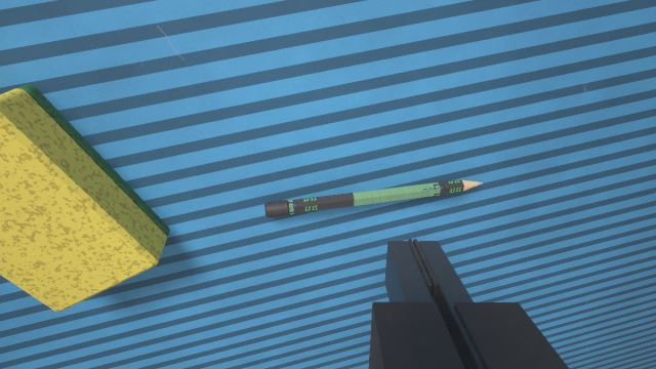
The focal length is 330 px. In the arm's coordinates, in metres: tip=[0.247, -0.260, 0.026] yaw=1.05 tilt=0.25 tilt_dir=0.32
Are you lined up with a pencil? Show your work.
Pencil: at (366, 197)
Where the gripper would land: (365, 182)
Offset right in the image ~ -0.001 m
Offset up in the image ~ -0.005 m
Image right, in the arm's axes = (cos(yaw), sin(yaw)) = (cos(1.05), sin(1.05)) = (0.498, 0.867)
Image up, in the arm's axes = (-sin(yaw), cos(yaw)) = (-0.867, 0.498)
Move = offset right * image right + offset up * image up = -0.001 * (0.498, 0.867) + (-0.005) * (-0.867, 0.498) = (0.004, -0.003) m
Target = tip + move = (0.247, -0.260) + (0.004, -0.003) = (0.251, -0.263) m
Length of the move = sqrt(0.004**2 + (-0.003)**2) = 0.005 m
Lined up (within 0.02 m)? 0.005 < 0.02, so yes
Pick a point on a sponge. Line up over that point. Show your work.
Sponge: at (66, 208)
Where the gripper would land: (365, 182)
Offset right in the image ~ -0.142 m
Offset up in the image ~ 0.018 m, after correcting for the viewing angle (in raw pixels, the point is below the landing spot)
Image right, in the arm's axes = (cos(yaw), sin(yaw)) = (cos(1.05), sin(1.05)) = (0.498, 0.867)
Image up, in the arm's axes = (-sin(yaw), cos(yaw)) = (-0.867, 0.498)
Move = offset right * image right + offset up * image up = -0.142 * (0.498, 0.867) + 0.018 * (-0.867, 0.498) = (-0.086, -0.114) m
Target = tip + move = (0.247, -0.260) + (-0.086, -0.114) = (0.161, -0.374) m
Length of the move = sqrt((-0.086)**2 + (-0.114)**2) = 0.143 m
Lined up already (within 0.02 m)? 0.143 >= 0.02, so no
